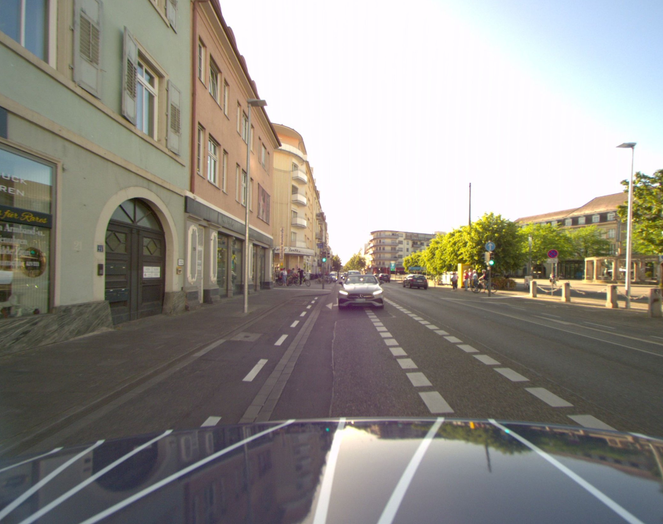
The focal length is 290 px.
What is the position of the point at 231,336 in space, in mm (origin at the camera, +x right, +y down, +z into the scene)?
(-2376, 1797, 7003)

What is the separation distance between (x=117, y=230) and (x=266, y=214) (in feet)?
42.8

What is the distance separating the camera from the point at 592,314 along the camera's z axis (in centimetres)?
1195

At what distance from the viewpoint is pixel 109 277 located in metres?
7.05

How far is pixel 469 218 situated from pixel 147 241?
2919 cm

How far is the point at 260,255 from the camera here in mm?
19421

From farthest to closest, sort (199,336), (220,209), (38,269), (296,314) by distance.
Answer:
(220,209), (296,314), (199,336), (38,269)

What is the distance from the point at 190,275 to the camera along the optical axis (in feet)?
32.7

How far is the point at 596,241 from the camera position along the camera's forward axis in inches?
2725

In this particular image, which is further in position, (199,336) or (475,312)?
(475,312)

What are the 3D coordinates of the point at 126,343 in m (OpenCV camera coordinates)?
(-4.32, 1.72, 6.25)

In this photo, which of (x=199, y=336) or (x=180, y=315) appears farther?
(x=180, y=315)

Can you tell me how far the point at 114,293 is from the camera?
7.28 meters

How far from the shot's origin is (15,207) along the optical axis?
5.46 m

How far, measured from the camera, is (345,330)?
8.15 metres

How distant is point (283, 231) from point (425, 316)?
80.5ft

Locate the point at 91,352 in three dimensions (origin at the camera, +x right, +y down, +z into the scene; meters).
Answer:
(-4.42, 1.68, 5.49)

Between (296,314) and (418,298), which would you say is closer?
(296,314)

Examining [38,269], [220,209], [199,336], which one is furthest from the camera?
[220,209]

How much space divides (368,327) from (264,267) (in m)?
14.4

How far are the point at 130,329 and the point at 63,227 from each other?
2.95m

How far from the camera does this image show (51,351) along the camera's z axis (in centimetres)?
535

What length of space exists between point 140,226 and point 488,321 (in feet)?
36.9
